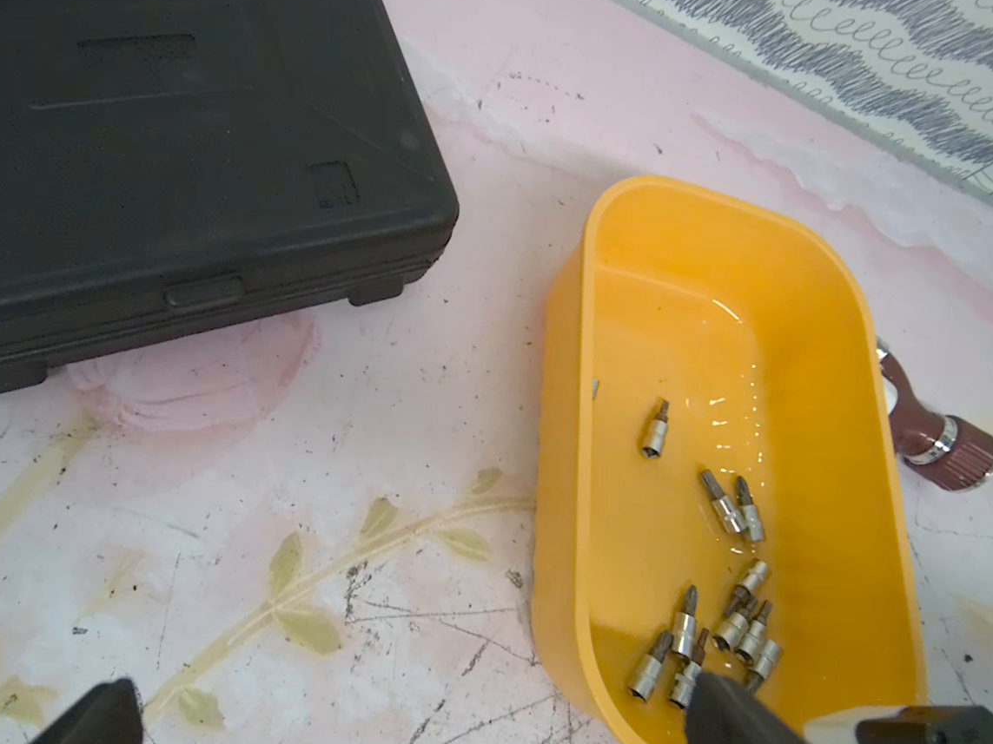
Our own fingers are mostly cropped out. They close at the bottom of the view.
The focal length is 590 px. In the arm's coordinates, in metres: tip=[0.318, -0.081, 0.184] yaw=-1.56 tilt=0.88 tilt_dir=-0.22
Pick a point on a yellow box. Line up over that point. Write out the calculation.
Yellow box: pixel (705, 307)
Where the gripper would land: (307, 664)
Error right in the picture ≈ 0.223 m
Error up in the picture ≈ 0.178 m
Picture right, in the arm's axes = (cos(yaw), sin(yaw)) = (cos(-1.56), sin(-1.56)) = (0.011, -1.000)
Picture up, in the arm's axes = (-sin(yaw), cos(yaw)) = (1.000, 0.011)
Move = error right × picture right + error up × picture up = 0.223 × (0.011, -1.000) + 0.178 × (1.000, 0.011) = (0.180, -0.221) m
Goal = tip + move = (0.318, -0.081) + (0.180, -0.221) = (0.498, -0.302) m
Length of the move = √(0.180² + (-0.221)²) = 0.285 m
Lined up before moving (within 0.02 m)? 0.285 ≥ 0.02, so no
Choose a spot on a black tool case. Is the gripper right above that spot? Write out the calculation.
Black tool case: pixel (114, 145)
Where the gripper would land: (307, 664)
Error right in the picture ≈ -0.089 m
Error up in the picture ≈ 0.170 m
Picture right, in the arm's axes = (cos(yaw), sin(yaw)) = (cos(-1.56), sin(-1.56)) = (0.011, -1.000)
Picture up, in the arm's axes = (-sin(yaw), cos(yaw)) = (1.000, 0.011)
Move = error right × picture right + error up × picture up = -0.089 × (0.011, -1.000) + 0.170 × (1.000, 0.011) = (0.169, 0.091) m
Goal = tip + move = (0.318, -0.081) + (0.169, 0.091) = (0.487, 0.010) m
Length of the move = √(0.169² + 0.091²) = 0.192 m
Lined up (within 0.02 m)? 0.192 ≥ 0.02, so no
